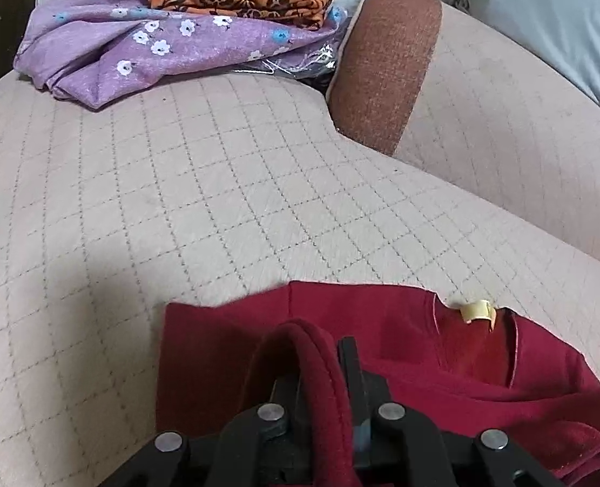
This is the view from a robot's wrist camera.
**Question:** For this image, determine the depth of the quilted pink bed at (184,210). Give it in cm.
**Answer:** It's about 24.3 centimetres away.

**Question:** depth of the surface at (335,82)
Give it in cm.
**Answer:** Somewhere near 40.5 centimetres.

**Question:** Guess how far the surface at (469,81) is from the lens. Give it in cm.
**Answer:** That's 33.7 centimetres.

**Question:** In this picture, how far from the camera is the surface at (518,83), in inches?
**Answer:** Close to 13.1 inches.

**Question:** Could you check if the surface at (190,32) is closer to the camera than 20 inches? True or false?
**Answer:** True

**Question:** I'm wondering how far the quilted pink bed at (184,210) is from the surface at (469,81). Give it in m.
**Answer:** Straight line: 0.353 metres.

